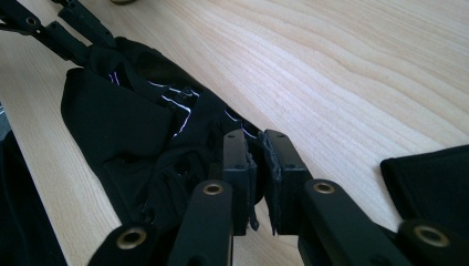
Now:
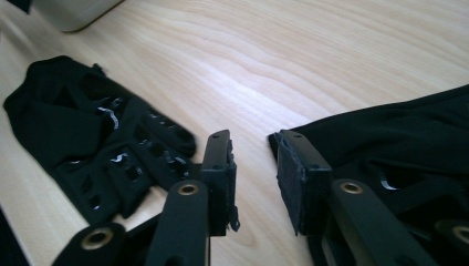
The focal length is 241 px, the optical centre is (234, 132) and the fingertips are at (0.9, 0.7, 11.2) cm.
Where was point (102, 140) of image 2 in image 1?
[167, 140]
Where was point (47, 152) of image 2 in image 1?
[95, 142]
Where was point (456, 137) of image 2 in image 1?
out of view
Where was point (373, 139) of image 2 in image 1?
out of view
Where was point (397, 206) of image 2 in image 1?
out of view
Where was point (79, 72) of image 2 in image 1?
[135, 51]
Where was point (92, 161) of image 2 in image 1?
[152, 165]
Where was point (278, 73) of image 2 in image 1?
[387, 75]
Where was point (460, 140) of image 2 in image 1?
out of view
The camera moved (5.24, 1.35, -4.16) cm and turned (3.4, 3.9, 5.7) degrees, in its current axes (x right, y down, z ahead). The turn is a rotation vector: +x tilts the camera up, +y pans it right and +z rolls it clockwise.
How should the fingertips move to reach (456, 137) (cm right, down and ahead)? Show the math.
In image 1: out of view, so can't triangulate
Depth: about 15.4 cm
Right of the camera = (x - centre x) * depth / focal length = (456 - 234) * 15.4 / 241 = 14.2 cm
Down from the camera = (y - centre y) * depth / focal length = (137 - 132) * 15.4 / 241 = 0.3 cm
Offset = (right, down, depth) - fingertips = (14.2, 0.3, 15.4) - (0.9, 0.7, 11.2) = (13.3, -0.4, 4.2) cm
Is that point where the fingertips would close? no
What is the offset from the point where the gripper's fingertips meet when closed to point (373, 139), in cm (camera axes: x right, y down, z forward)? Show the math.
In image 1: out of view, so can't triangulate
Depth: about 16.1 cm
Right of the camera = (x - centre x) * depth / focal length = (373 - 234) * 16.1 / 241 = 9.3 cm
Down from the camera = (y - centre y) * depth / focal length = (139 - 132) * 16.1 / 241 = 0.5 cm
Offset = (right, down, depth) - fingertips = (9.3, 0.5, 16.1) - (0.9, 0.7, 11.2) = (8.4, -0.2, 4.9) cm
Is that point where the fingertips would close? no
